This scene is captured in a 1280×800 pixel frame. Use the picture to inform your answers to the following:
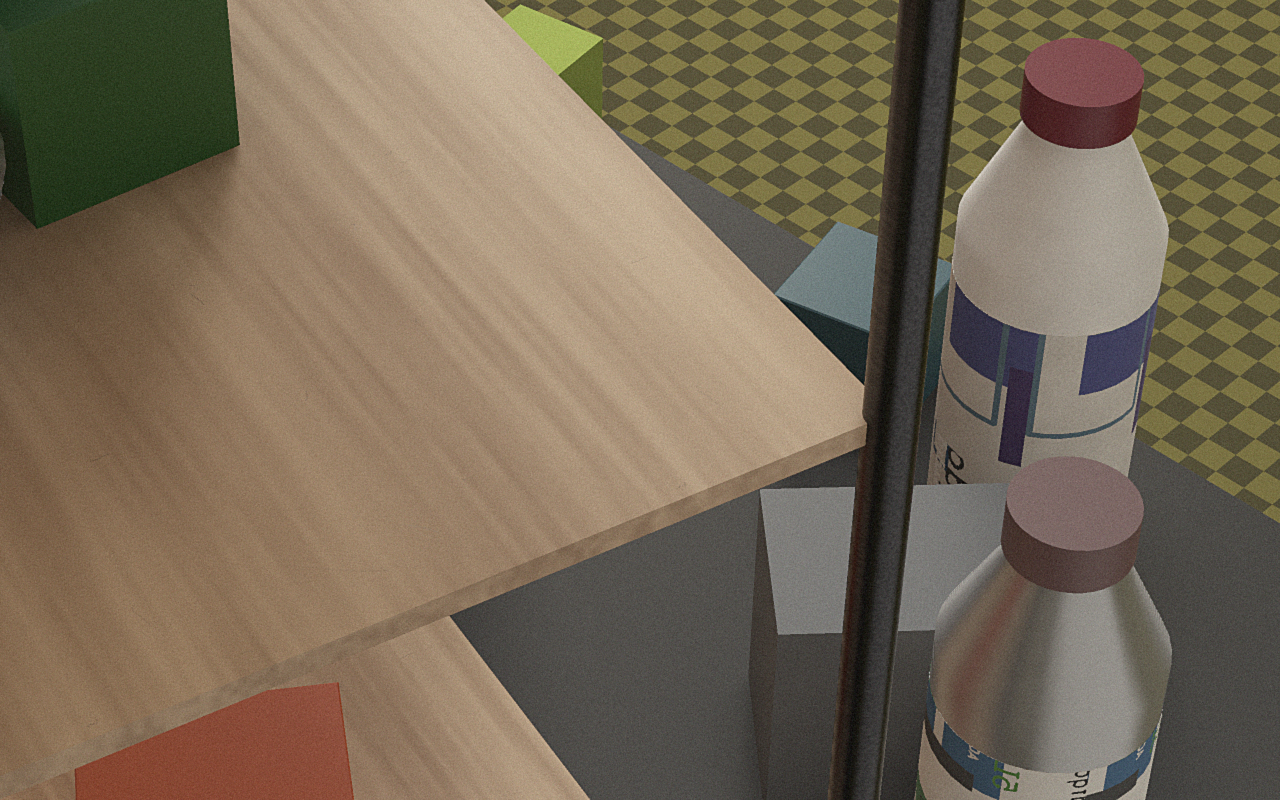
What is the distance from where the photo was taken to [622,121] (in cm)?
220.2

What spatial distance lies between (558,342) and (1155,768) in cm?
28.7

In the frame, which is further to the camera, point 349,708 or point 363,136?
point 349,708

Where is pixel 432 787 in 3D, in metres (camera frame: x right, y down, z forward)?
(-0.054, 0.100, 0.770)

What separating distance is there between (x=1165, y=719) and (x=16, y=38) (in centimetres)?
38.4

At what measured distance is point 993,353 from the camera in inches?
30.86

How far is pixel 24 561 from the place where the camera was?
1.713 ft

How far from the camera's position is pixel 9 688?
1.639 ft

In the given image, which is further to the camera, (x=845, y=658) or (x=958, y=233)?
(x=958, y=233)

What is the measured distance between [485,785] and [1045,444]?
0.174 m

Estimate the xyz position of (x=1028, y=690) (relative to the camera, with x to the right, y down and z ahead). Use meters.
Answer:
(0.086, 0.064, 0.661)

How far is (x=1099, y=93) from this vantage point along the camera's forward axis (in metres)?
0.743

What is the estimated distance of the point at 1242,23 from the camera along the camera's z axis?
90.99 inches

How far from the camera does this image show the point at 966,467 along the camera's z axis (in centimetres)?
81.5

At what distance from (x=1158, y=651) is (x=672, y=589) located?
19.4 centimetres

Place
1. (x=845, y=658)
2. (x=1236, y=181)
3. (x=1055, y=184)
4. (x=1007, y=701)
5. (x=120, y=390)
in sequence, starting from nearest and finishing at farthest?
1. (x=120, y=390)
2. (x=845, y=658)
3. (x=1007, y=701)
4. (x=1055, y=184)
5. (x=1236, y=181)

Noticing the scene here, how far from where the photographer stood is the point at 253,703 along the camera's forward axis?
2.317ft
